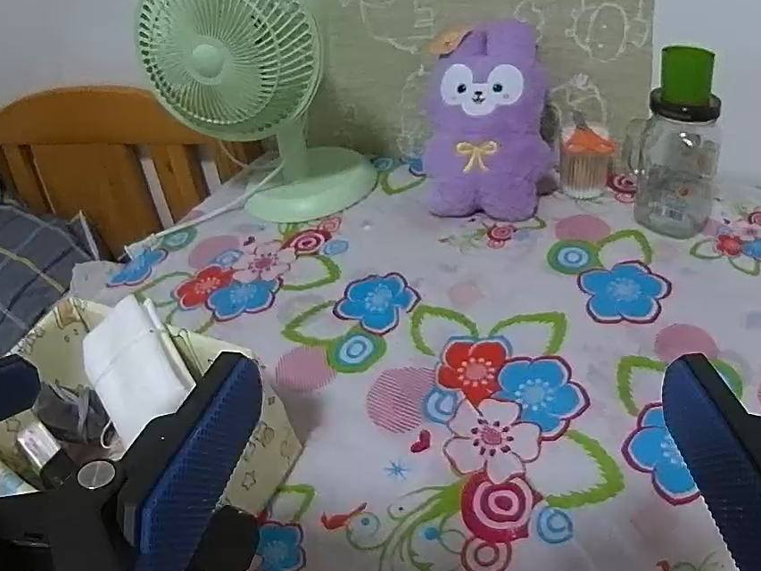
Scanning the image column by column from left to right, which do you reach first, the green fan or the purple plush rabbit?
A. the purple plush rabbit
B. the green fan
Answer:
B
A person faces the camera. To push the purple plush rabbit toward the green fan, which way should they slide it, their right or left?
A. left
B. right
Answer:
B
